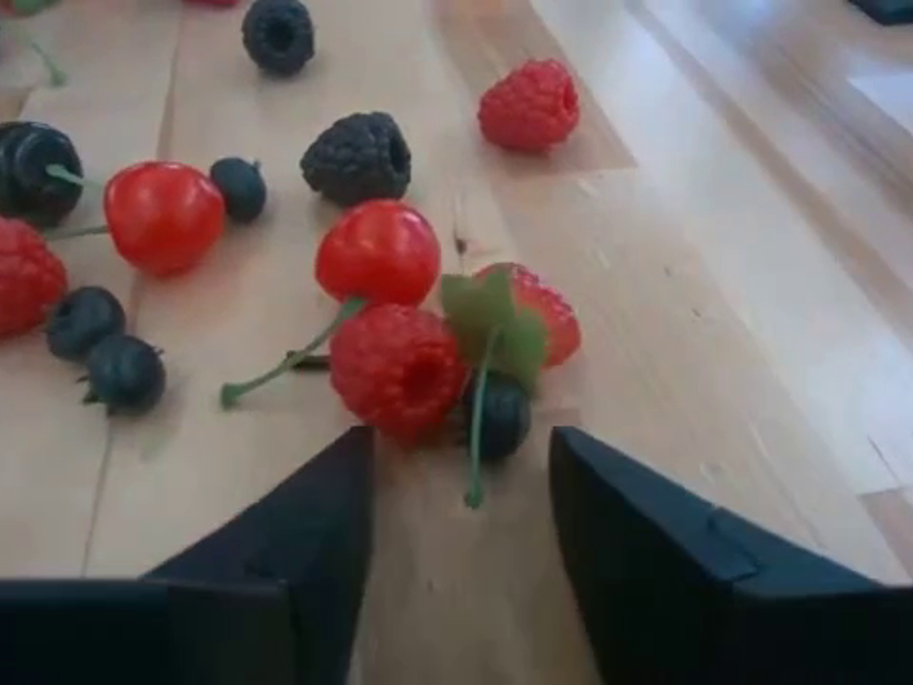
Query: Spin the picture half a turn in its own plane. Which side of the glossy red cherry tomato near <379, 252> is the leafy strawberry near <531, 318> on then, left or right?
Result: Left
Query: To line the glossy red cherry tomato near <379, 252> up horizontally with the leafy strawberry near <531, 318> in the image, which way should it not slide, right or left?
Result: Left
